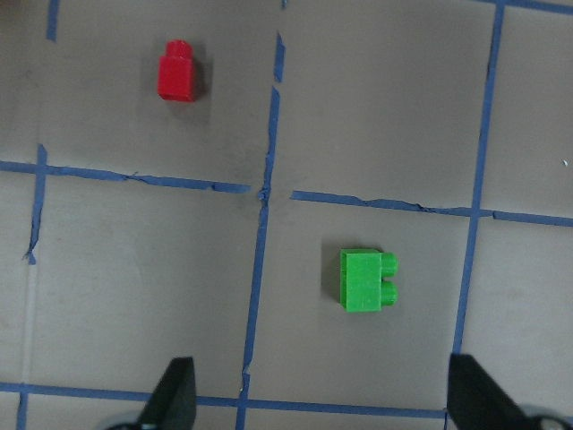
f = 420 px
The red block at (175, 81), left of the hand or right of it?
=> To reach the red block at (175, 81), the hand has to go left.
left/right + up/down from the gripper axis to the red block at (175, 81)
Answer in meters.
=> To line the gripper up with the red block at (175, 81) in its own frame, it should move 0.124 meters left and 0.161 meters up.
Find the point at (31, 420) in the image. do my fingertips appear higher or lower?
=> In the image, the fingertips appear higher than the point at (31, 420).
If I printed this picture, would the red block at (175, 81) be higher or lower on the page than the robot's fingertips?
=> In the picture, the red block at (175, 81) appears higher than the robot's fingertips.
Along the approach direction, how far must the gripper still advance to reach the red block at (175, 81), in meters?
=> The fingertips would draw level with the red block at (175, 81) after a forward move of 0.270 meters.
